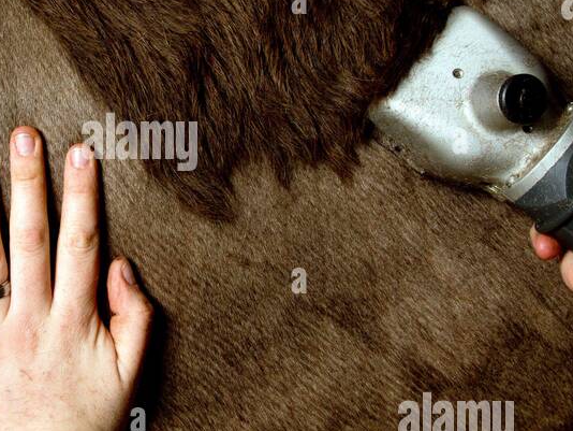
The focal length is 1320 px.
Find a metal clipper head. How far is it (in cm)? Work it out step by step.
Position in the image: (478, 111)
Edge pixels: (396, 88), (572, 135)
Size in the image = √((572 − 396)² + (135 − 88)²) = 182 px
True size ≈ 10.0 cm
Distance from the camera = focal length × true size / size in the image = 1320 × 10.0 / 182 = 72.5 cm
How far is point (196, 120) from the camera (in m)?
0.758
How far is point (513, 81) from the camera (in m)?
0.694
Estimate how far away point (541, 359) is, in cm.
79.6
